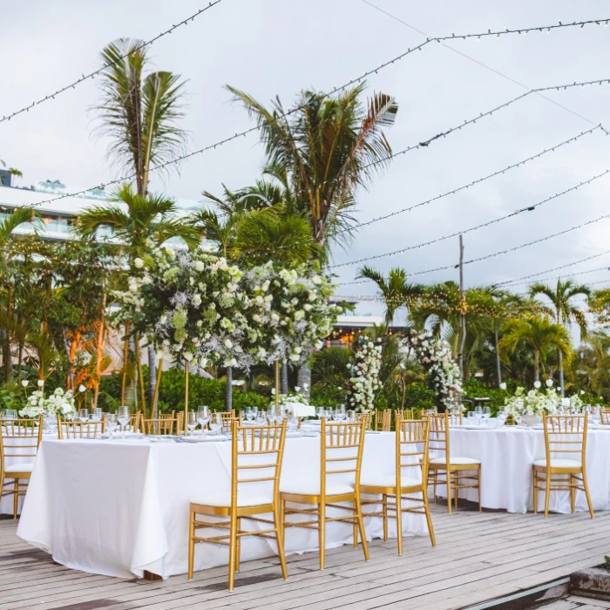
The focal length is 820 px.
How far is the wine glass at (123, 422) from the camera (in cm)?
579.3
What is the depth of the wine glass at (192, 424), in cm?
638.7
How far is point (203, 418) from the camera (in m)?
5.922
